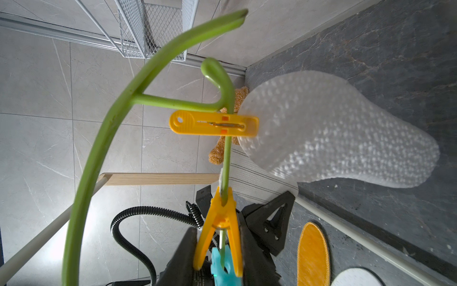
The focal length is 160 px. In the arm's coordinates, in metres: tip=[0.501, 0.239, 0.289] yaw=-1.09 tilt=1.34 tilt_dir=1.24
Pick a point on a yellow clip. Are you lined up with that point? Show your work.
Yellow clip: pixel (219, 217)
Going straight down, the gripper lands at: (221, 234)
Error right in the picture ≈ -0.011 m
Error up in the picture ≈ 0.008 m
Picture right, in the arm's axes = (cos(yaw), sin(yaw)) = (cos(-1.09), sin(-1.09)) = (0.462, -0.887)
Picture up, in the arm's axes = (-sin(yaw), cos(yaw)) = (0.887, 0.462)
Move = error right × picture right + error up × picture up = -0.011 × (0.462, -0.887) + 0.008 × (0.887, 0.462) = (0.002, 0.013) m
Target = tip + move = (0.501, 0.239) + (0.002, 0.013) = (0.503, 0.252) m
Length of the move = √(0.002² + 0.013²) = 0.013 m
Lined up (within 0.02 m)? 0.013 < 0.02, so yes
